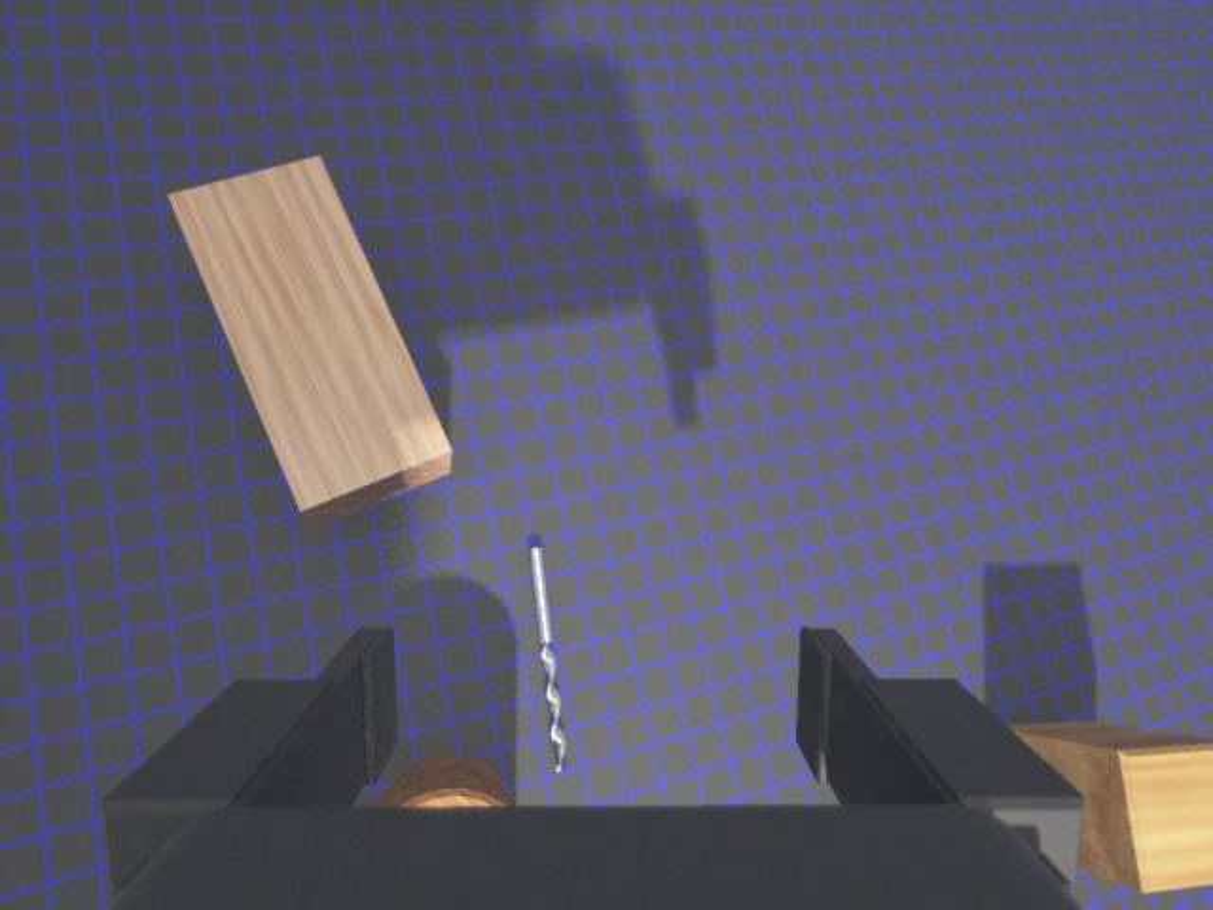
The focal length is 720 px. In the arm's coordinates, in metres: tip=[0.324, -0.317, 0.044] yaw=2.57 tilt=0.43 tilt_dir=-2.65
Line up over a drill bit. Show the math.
Drill bit: at (546, 651)
Going straight down, the gripper lands at: (546, 666)
Offset right in the image ≈ 0.000 m
Offset up in the image ≈ 0.004 m
Image right, in the arm's axes = (cos(yaw), sin(yaw)) = (cos(2.57), sin(2.57)) = (-0.841, 0.541)
Image up, in the arm's axes = (-sin(yaw), cos(yaw)) = (-0.541, -0.841)
Move = offset right × image right + offset up × image up = 0.000 × (-0.841, 0.541) + 0.004 × (-0.541, -0.841) = (-0.002, -0.003) m
Target = tip + move = (0.324, -0.317) + (-0.002, -0.003) = (0.322, -0.320) m
Distance to move = √((-0.002)² + (-0.003)²) = 0.004 m
Lined up before the move (within 0.02 m)? 0.004 < 0.02, so yes
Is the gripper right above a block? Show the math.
Block: at (313, 338)
Going straight down, the gripper lands at: (546, 666)
Offset right in the image ≈ -0.065 m
Offset up in the image ≈ 0.082 m
Image right, in the arm's axes = (cos(yaw), sin(yaw)) = (cos(2.57), sin(2.57)) = (-0.841, 0.541)
Image up, in the arm's axes = (-sin(yaw), cos(yaw)) = (-0.541, -0.841)
Move = offset right × image right + offset up × image up = -0.065 × (-0.841, 0.541) + 0.082 × (-0.541, -0.841) = (0.010, -0.104) m
Target = tip + move = (0.324, -0.317) + (0.010, -0.104) = (0.334, -0.421) m
Distance to move = √(0.010² + (-0.104)²) = 0.104 m
Lined up (within 0.02 m)? 0.104 ≥ 0.02, so no
